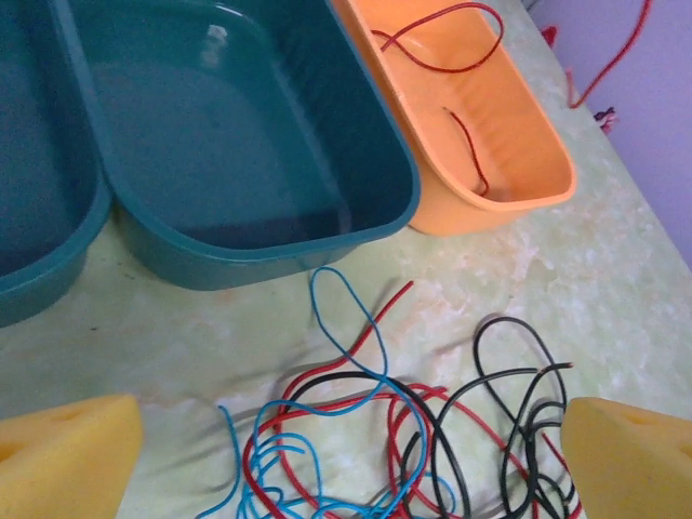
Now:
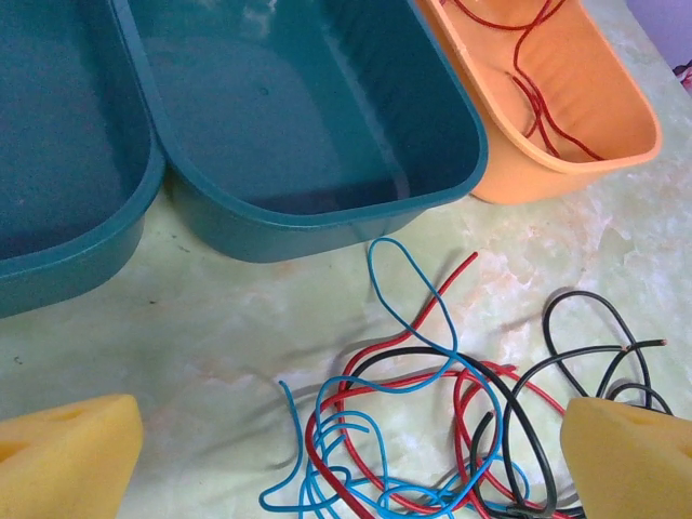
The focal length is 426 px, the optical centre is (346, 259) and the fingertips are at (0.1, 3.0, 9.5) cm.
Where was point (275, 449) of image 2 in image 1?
[213, 472]
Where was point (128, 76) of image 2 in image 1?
[76, 107]
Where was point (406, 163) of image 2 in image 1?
[349, 197]
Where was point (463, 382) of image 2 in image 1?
[396, 403]
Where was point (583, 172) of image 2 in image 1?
[507, 210]
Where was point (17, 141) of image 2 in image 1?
out of view
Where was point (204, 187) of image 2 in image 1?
[148, 222]
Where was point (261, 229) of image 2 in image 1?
[203, 262]
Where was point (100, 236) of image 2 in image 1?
[45, 267]
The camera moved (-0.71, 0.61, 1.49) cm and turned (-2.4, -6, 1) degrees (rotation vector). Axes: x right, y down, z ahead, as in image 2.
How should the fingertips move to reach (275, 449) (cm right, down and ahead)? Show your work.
Match in image 1: (213, 472)
Lens distortion: small
With the camera's turn undone = (213, 472) rotated by (2.4, 6, -1) degrees = (266, 447)
Disparity in x = 266 - 275 = -9 px, too small to triangulate
Estimated depth ≈ 18.7 cm
Right of the camera = (x - centre x) · depth / focal length = (275 - 346) · 18.7 / 426 = -3.1 cm
Down from the camera = (y - centre y) · depth / focal length = (449 - 259) · 18.7 / 426 = 8.3 cm
Offset = (right, down, depth) - fingertips = (-3.1, 8.3, 18.7) - (0.1, 3.0, 9.5) = (-3.2, 5.3, 9.2) cm
Between the fingers? no
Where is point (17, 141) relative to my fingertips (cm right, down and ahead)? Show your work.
Match in image 1: out of view, so can't triangulate
Estimated depth ≈ 19.6 cm
Right of the camera ≈ -15.3 cm
Down from the camera ≈ -5.5 cm
Offset = (right, down, depth) - fingertips = (-15.3, -5.5, 19.6) - (0.1, 3.0, 9.5) = (-15.4, -8.5, 10.1) cm
Between the fingers? no
